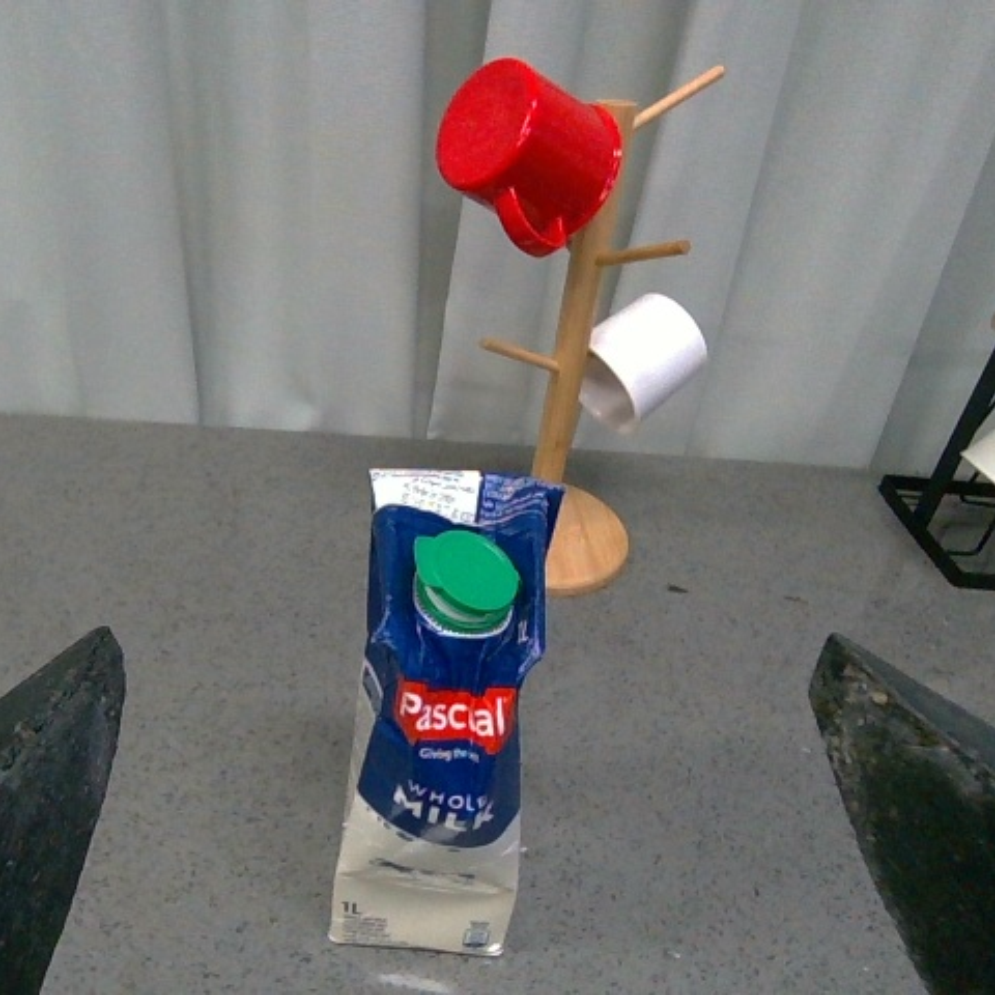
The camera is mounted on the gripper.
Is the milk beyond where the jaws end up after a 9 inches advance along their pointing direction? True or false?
False.

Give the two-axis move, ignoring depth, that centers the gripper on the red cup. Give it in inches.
Right: 2.3 inches, then up: 0.7 inches.

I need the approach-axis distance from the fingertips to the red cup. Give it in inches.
13.5 inches.

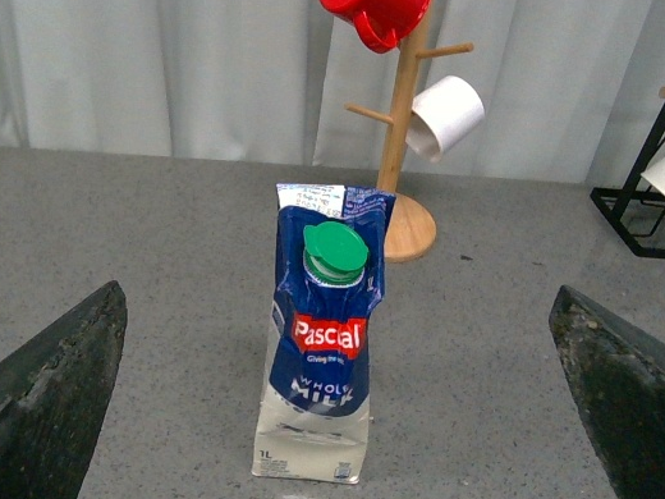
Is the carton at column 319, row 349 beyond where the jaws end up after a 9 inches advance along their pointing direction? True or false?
False.

